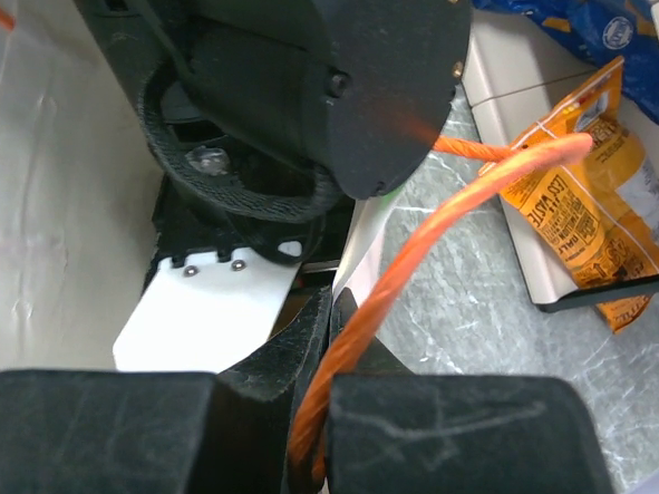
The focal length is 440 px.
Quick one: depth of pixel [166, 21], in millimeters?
106 mm

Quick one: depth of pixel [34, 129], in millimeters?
362 mm

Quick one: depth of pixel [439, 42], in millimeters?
98 mm

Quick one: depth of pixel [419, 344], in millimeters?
450 mm

